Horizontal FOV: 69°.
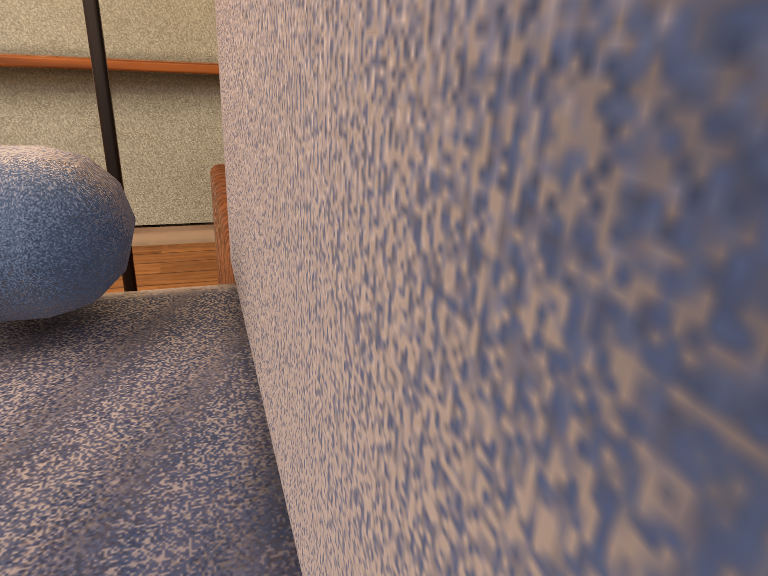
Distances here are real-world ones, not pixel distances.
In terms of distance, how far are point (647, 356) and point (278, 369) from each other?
381 millimetres

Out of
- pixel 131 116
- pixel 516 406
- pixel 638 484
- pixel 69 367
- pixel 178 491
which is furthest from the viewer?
pixel 131 116

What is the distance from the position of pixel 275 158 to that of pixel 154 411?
1.229 feet

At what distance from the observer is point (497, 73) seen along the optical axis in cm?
9.5

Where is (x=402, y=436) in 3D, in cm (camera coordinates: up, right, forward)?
(-4.3, 0.5, 15.9)

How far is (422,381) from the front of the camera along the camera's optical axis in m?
0.141

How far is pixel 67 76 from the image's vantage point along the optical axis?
7.363 feet

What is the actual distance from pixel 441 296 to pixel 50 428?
0.582 metres

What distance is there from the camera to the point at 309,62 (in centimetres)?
23.6

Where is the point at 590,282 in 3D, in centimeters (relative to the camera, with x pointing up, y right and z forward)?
(0.1, 2.9, 7.7)

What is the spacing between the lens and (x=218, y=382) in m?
0.658

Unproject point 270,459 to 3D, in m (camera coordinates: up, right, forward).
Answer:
(-0.167, -0.110, 0.540)

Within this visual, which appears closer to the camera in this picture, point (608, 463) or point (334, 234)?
point (608, 463)

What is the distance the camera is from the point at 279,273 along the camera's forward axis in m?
0.378

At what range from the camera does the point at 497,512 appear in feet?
0.355

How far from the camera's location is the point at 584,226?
77 mm

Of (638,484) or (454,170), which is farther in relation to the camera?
(454,170)

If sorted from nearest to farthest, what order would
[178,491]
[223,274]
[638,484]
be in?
1. [638,484]
2. [178,491]
3. [223,274]

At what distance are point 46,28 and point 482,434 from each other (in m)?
2.658

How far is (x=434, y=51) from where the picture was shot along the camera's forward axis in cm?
11.8

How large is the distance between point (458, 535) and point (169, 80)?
2600mm

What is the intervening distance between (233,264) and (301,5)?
67.8cm

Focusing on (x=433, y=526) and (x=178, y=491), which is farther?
(x=178, y=491)
